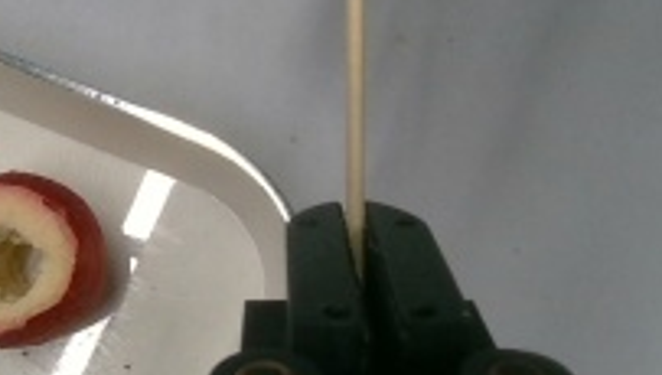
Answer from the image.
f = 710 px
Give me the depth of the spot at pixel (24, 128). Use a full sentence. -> The distance between the camera and the spot at pixel (24, 128) comes out to 13.6 centimeters.
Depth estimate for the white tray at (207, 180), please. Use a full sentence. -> Along the camera's viewing axis, the white tray at (207, 180) is 13.4 centimeters out.
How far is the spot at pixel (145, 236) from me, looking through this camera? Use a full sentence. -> In camera coordinates, the spot at pixel (145, 236) has a depth of 13.6 centimeters.
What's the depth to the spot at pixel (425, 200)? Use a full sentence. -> The spot at pixel (425, 200) appears at a camera distance of 14.4 centimeters.
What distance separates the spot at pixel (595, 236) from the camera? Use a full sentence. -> The distance between the lens and the spot at pixel (595, 236) is 14.6 centimeters.
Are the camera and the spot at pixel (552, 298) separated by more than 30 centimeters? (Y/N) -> N
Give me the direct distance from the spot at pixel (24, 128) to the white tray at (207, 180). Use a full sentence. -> The vector from the spot at pixel (24, 128) to the white tray at (207, 180) has a length of 3.8 centimeters.
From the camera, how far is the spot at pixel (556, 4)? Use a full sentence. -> The camera is separated from the spot at pixel (556, 4) by 15.1 centimeters.
